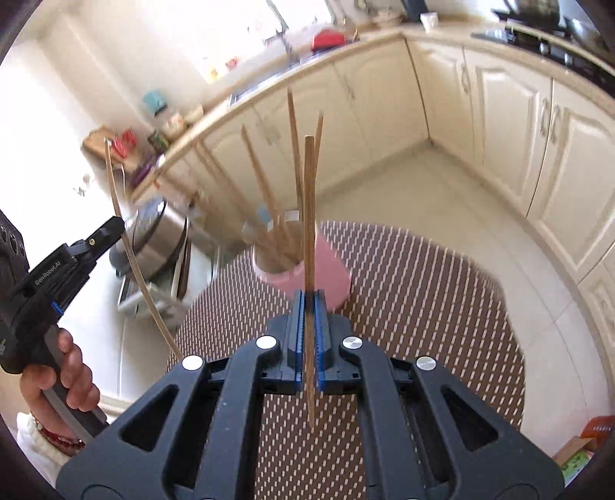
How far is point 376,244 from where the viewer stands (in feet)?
1.068

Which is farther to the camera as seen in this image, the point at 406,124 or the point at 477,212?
the point at 406,124

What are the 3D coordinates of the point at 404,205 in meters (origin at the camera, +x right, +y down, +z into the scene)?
(0.506, -0.171, 1.182)

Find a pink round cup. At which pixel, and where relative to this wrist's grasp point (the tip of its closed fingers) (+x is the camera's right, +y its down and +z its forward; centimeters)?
[334,284], offset (2.9, 2.0, 14.6)

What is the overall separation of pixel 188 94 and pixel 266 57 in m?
0.564

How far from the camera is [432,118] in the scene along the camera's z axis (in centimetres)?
110.3

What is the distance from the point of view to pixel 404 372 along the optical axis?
7.1cm

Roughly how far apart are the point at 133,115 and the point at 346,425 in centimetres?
169.4

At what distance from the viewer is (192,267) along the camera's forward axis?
2.896 ft

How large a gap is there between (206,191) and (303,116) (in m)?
0.636

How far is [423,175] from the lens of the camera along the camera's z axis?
122.6 centimetres

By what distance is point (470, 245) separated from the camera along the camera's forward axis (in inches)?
35.14

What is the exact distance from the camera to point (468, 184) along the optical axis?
105.3 centimetres

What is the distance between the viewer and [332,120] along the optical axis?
1.085 m

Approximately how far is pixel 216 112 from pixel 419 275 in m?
1.258

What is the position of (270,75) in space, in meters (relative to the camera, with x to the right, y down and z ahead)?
(-0.235, -0.985, 1.185)

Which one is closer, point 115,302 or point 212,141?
point 115,302

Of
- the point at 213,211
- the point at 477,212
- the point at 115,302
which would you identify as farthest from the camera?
the point at 213,211
